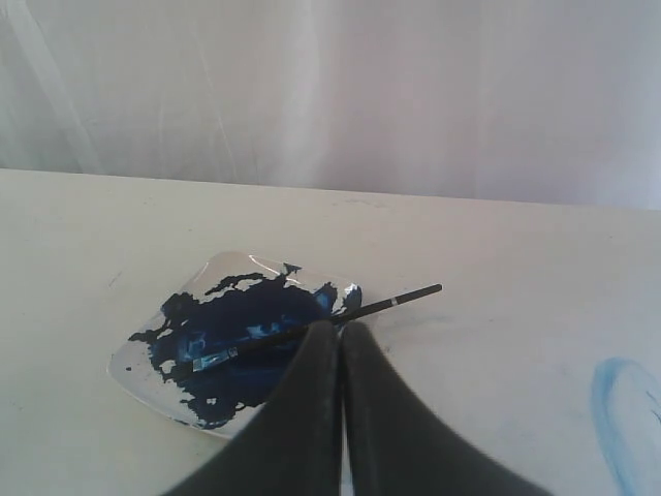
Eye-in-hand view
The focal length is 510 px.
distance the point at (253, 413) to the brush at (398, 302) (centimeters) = 19.7
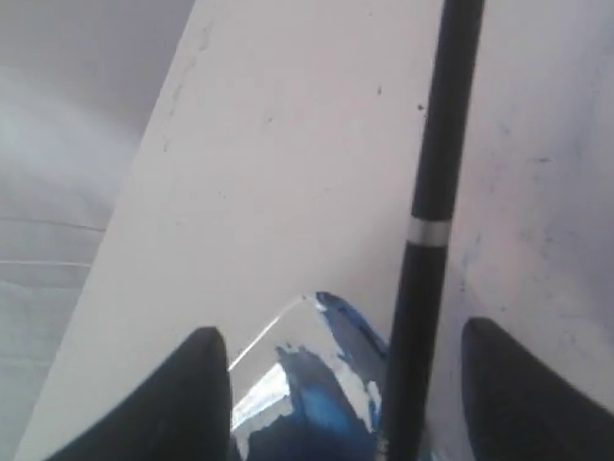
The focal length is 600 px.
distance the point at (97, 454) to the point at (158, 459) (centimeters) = 0.8
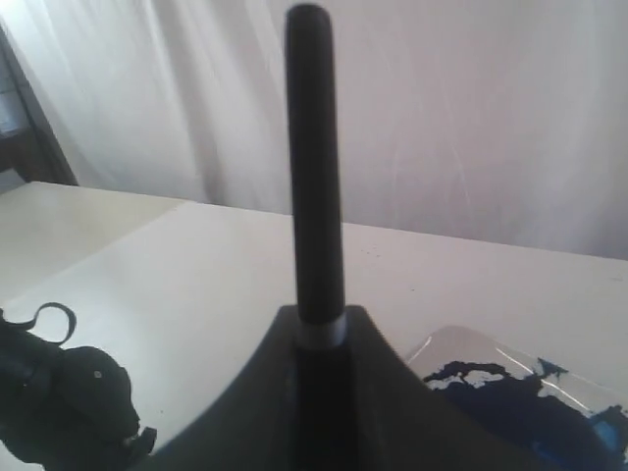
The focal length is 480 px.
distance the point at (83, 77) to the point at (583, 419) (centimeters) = 175.3
